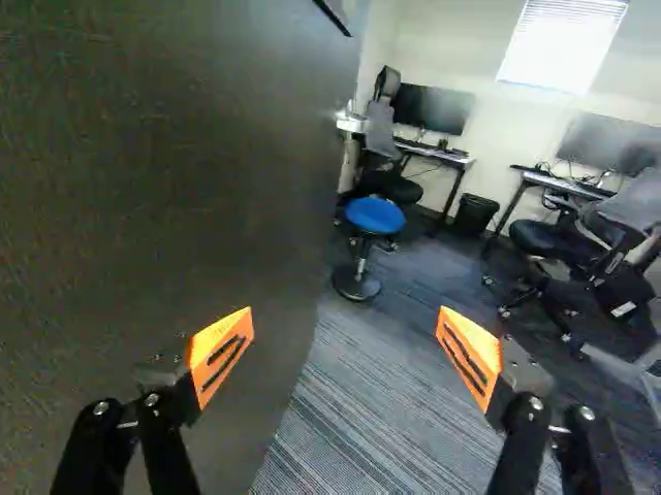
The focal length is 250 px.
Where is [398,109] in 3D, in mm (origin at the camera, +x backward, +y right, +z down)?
(-2533, 602, -1538)

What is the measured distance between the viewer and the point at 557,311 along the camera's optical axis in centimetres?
170.7

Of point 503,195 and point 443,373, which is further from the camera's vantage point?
point 503,195

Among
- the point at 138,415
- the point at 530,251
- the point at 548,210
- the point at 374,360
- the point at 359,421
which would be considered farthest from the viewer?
the point at 548,210

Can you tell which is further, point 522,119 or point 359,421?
point 522,119

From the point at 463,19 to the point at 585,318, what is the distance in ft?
8.794

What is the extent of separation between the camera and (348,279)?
1541 millimetres

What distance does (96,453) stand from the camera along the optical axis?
0.271 feet

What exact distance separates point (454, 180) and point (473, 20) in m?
1.386

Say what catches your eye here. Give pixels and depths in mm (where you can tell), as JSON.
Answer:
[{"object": "black bin", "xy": [475, 212], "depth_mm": 2494}, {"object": "dark office chair", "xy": [558, 239], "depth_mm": 1440}, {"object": "desk", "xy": [439, 155], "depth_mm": 2223}, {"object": "round blue stool", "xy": [374, 217], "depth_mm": 1248}, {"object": "door", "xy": [155, 195]}]

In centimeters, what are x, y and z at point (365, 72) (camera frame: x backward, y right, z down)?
(-230.6, 23.7, -175.7)

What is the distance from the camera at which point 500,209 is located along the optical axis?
2.549 m

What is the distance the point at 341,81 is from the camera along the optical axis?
1.642ft

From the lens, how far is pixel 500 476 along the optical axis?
0.078 meters

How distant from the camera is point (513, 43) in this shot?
6.565 feet

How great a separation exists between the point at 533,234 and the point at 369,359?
1.244 metres

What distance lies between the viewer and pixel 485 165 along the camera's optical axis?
2.469 metres

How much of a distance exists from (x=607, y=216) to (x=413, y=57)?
2.298 m
